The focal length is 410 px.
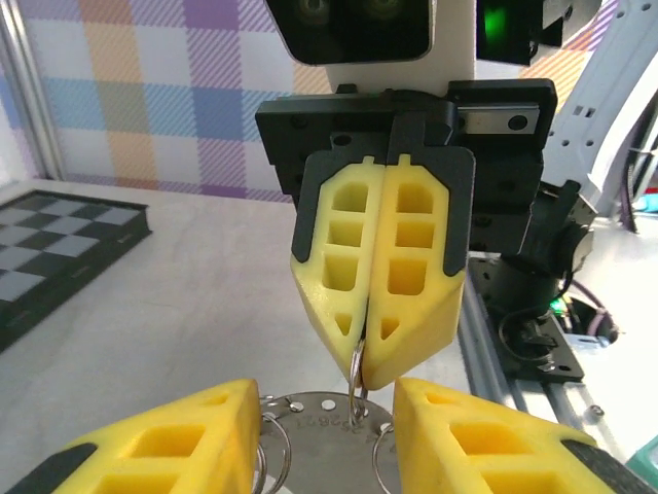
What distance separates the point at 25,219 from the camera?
48.9 centimetres

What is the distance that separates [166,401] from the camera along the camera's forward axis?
32.2 centimetres

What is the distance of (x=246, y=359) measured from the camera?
366mm

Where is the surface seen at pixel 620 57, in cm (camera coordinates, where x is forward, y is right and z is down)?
(33.6, 25.0, -16.1)

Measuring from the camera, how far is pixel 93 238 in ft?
1.516

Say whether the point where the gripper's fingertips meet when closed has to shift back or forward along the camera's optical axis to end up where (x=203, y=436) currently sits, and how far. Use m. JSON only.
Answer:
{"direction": "back", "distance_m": 0.026}

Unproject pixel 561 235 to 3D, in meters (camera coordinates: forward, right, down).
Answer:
(0.353, 0.211, -0.012)

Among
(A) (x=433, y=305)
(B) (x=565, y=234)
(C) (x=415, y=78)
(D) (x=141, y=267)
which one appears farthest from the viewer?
(D) (x=141, y=267)

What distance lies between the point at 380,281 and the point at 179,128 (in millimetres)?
705

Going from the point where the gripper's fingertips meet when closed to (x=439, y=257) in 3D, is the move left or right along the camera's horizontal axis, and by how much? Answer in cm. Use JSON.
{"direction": "right", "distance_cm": 3.1}

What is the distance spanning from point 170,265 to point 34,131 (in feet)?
1.530

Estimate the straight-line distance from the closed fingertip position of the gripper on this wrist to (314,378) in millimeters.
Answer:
270

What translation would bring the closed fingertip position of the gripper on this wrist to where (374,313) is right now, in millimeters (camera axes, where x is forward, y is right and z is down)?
(16, 13, -18)

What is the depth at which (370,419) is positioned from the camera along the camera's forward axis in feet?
0.356

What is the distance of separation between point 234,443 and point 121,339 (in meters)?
0.358

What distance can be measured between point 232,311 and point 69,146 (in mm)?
578

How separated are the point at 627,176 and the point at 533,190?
25.16 inches

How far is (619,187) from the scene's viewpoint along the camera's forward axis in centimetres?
65.2

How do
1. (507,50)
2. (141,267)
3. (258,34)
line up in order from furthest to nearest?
(258,34) → (141,267) → (507,50)

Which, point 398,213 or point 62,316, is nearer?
point 398,213

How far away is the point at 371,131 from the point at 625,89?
0.316 metres

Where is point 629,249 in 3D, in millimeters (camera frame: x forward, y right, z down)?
(592, 454, 2)

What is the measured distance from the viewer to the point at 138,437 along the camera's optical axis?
0.067 metres

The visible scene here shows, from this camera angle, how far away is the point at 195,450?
0.206 feet

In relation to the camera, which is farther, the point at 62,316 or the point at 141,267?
the point at 141,267

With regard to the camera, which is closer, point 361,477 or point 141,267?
point 361,477

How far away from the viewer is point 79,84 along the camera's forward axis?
704mm
